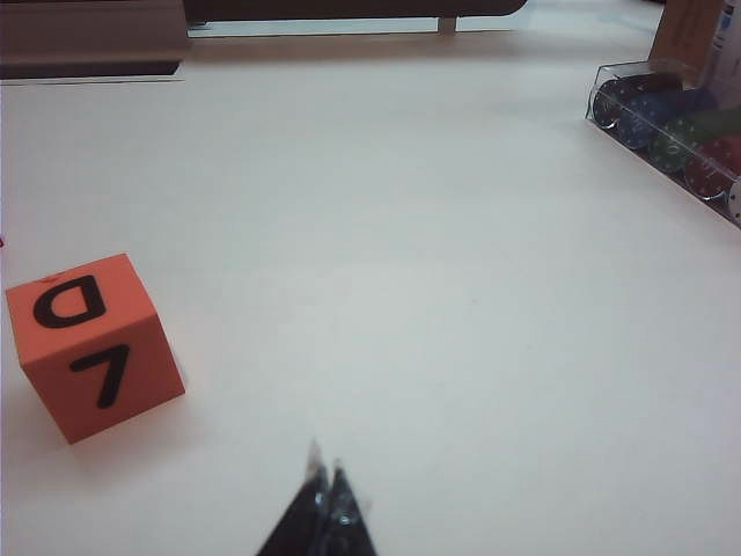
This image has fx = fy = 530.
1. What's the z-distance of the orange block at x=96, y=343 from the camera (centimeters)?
Looks like 21 centimeters.
